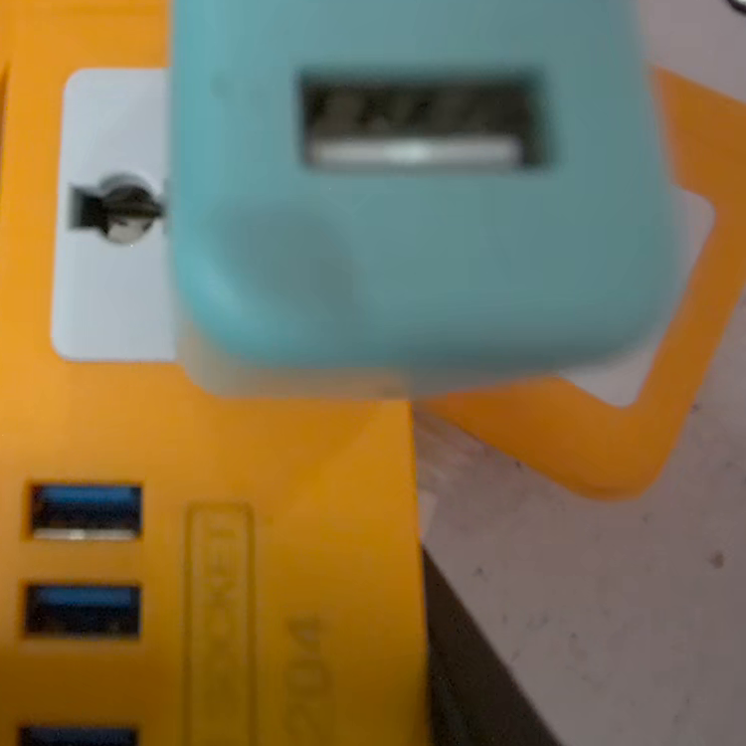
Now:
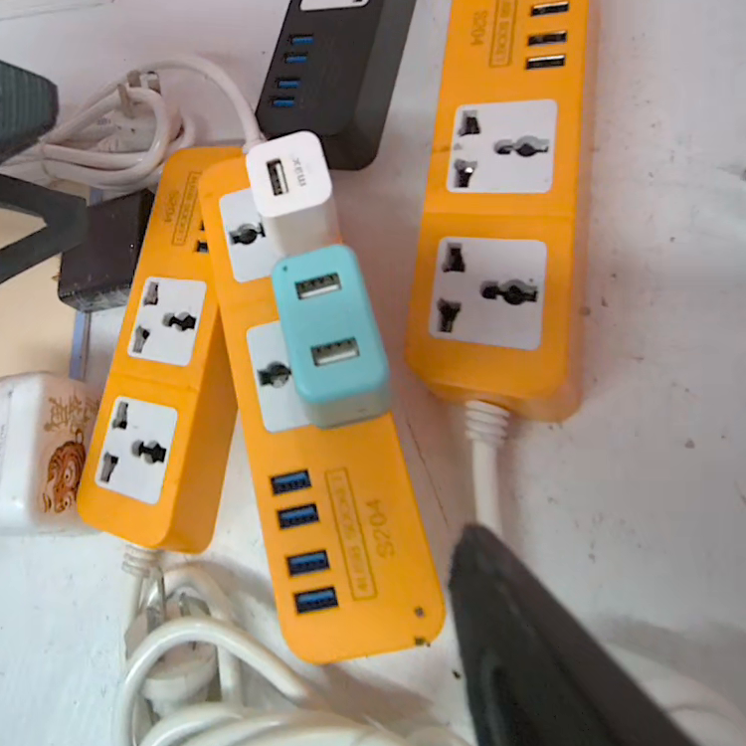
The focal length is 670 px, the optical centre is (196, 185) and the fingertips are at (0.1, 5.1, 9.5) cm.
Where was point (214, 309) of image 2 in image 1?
[1, 56]
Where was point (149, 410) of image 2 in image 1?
out of view
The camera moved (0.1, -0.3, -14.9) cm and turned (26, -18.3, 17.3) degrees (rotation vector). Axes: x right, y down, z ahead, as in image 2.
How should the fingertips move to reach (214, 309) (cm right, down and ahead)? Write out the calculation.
In image 1: (1, 56)
Lens distortion: small, but non-square pixels can throw off triangulation
Estimated depth ≈ 27.9 cm
Right of the camera ≈ 0.7 cm
Down from the camera ≈ 4.8 cm
Offset = (right, down, depth) − fingertips = (0.7, 4.8, 27.9) − (0.1, 5.1, 9.5) = (0.6, -0.3, 18.4) cm
Between the fingers? no
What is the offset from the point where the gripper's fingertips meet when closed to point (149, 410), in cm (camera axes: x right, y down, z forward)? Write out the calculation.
In image 1: out of view, so can't triangulate
Estimated depth ≈ 27.3 cm
Right of the camera ≈ -1.9 cm
Down from the camera ≈ 8.6 cm
Offset = (right, down, depth) − fingertips = (-1.9, 8.6, 27.3) − (0.1, 5.1, 9.5) = (-2.0, 3.5, 17.8) cm
Between the fingers? no
